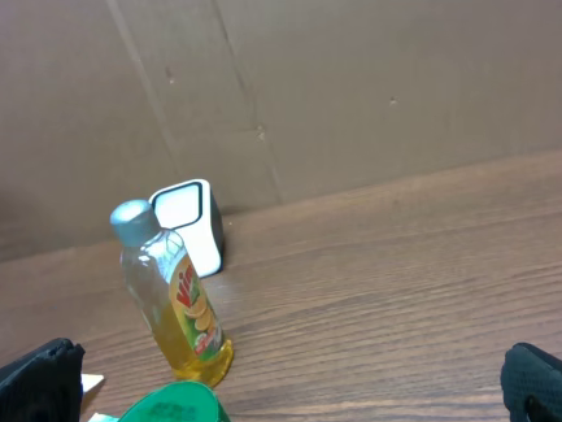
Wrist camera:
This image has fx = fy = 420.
- how far away is point <313, 225> from the camera in this shot
[mm]
= 564
- What's the distance to point <449, 51> from the camera position, in mm?
= 521
- Point <313, 225> is how far from point <445, 59>, in mm?
= 274
- What is the distance between the camera and point <445, 59>, in mm?
= 526
